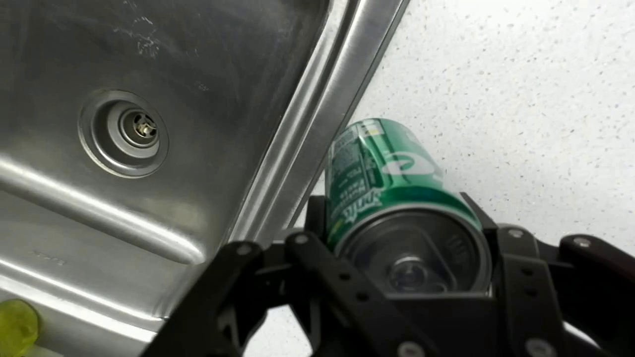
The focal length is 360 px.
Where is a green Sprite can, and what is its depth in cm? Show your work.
Pixel: (404, 229)
Opposite edges: (326, 208), (466, 204)
Size in the image = √((466 - 326)² + (208 - 204)²) = 140 px
Actual size ≈ 5.3 cm
Distance = focal length · actual size / size in the image = 360 · 5.3 / 140 = 13.6 cm
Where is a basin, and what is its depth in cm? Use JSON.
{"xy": [179, 100], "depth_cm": 43.1}
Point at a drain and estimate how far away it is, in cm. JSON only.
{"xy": [122, 127], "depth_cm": 45.9}
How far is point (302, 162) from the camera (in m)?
0.304
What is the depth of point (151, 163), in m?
0.470
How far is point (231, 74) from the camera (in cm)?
41.3
